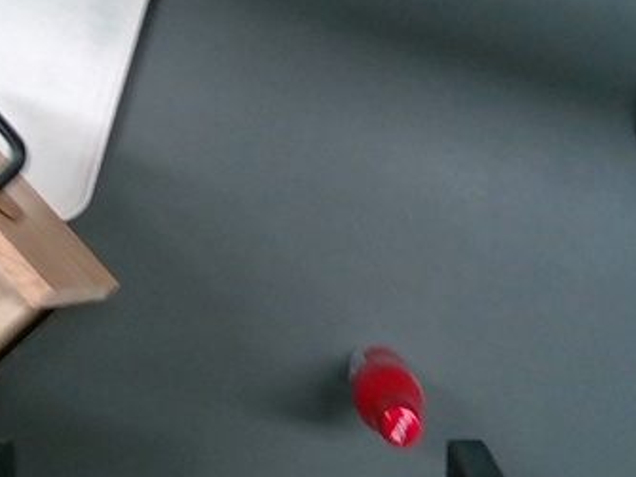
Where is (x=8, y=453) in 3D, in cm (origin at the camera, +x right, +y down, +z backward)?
(-6.0, 4.1, -13.8)

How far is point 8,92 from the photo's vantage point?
2.209 ft

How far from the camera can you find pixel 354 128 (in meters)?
0.68

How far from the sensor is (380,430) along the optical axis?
0.50 meters

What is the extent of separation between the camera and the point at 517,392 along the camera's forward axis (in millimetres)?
690

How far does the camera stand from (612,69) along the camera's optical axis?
2.254 ft

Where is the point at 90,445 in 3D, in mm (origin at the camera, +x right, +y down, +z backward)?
(-214, 194, -681)

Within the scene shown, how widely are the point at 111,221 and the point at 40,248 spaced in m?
0.26

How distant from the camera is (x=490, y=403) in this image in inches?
27.13

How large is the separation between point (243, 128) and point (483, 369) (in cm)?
31.4

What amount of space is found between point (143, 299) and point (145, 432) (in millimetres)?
124

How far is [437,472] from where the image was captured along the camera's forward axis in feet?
2.26

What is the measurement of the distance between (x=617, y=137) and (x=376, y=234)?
24.0 cm

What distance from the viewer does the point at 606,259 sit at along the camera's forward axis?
2.262 ft

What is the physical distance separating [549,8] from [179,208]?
392 millimetres

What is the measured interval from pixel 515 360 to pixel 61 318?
1.388 feet

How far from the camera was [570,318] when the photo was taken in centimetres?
69.0

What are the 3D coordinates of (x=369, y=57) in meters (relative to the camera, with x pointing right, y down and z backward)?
(0.047, -0.169, -0.681)
